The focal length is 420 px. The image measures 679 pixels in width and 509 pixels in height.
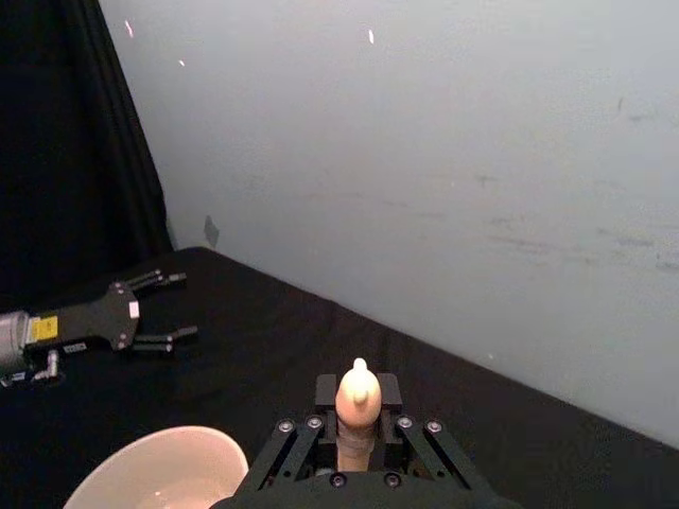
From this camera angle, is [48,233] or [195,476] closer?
[195,476]

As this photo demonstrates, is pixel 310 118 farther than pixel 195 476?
Yes

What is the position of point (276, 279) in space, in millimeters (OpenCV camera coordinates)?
(-107, 43, 736)

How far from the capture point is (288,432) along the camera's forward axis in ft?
0.424

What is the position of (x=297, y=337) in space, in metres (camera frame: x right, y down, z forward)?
(-0.053, 0.112, 0.565)

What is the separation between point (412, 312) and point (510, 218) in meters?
0.190

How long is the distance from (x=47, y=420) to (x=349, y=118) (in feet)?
1.625

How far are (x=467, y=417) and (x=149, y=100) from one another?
0.830 m

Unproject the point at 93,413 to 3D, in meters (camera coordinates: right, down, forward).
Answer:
(-0.282, 0.184, 0.481)

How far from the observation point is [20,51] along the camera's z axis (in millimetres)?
796

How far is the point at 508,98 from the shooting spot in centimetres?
35.9

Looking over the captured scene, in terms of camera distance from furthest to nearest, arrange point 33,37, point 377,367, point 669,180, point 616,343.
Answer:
point 33,37 → point 377,367 → point 616,343 → point 669,180

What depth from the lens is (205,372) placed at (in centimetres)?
52.3

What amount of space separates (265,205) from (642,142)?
0.515 metres

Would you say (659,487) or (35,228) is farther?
(35,228)

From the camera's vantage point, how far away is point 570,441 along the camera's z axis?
14.68 inches

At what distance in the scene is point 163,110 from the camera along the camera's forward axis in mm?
823

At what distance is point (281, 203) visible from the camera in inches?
25.75

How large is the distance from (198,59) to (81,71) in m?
0.363

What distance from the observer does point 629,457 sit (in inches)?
13.88

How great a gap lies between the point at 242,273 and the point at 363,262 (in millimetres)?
296

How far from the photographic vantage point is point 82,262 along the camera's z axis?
934mm

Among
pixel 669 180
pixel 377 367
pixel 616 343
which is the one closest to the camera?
pixel 669 180
